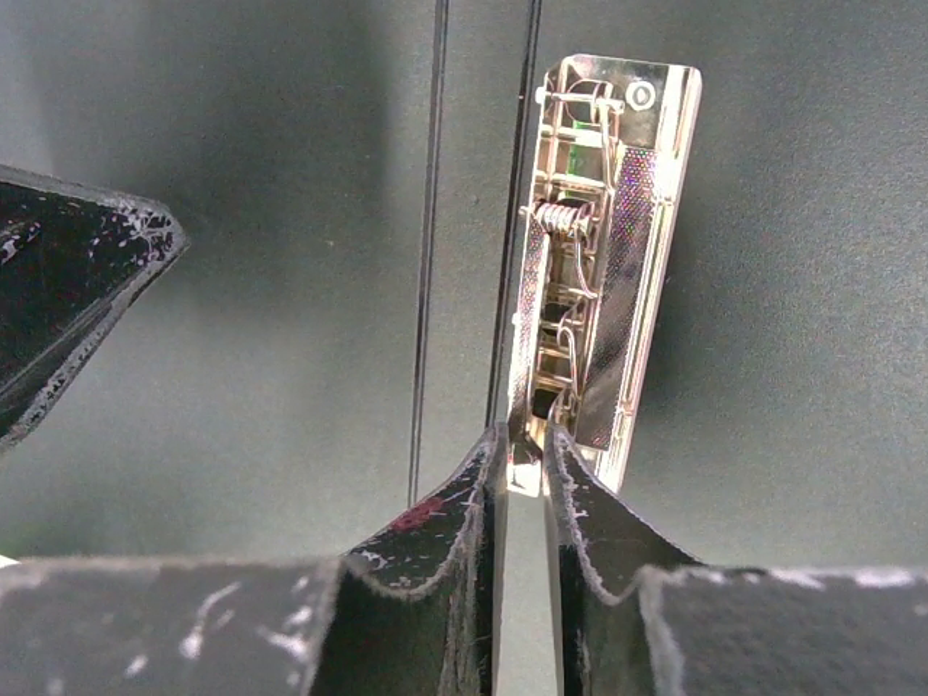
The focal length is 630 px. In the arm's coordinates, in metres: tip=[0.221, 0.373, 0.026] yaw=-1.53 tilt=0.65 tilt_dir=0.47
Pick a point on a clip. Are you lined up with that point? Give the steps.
Clip: at (525, 442)
Spot straight below the gripper: (539, 422)
Gap right in the picture ≈ -0.001 m
Gap up in the picture ≈ -0.001 m
Picture right, in the arm's axes = (cos(yaw), sin(yaw)) = (cos(-1.53), sin(-1.53)) = (0.041, -0.999)
Picture up, in the arm's axes = (-sin(yaw), cos(yaw)) = (0.999, 0.041)
Move = gap right × picture right + gap up × picture up = -0.001 × (0.041, -0.999) + (-0.001) × (0.999, 0.041) = (-0.001, 0.001) m
Goal = tip + move = (0.221, 0.373) + (-0.001, 0.001) = (0.220, 0.374) m
Distance to move = √((-0.001)² + 0.001²) = 0.001 m
Lined up (within 0.02 m)? 0.001 < 0.02, so yes
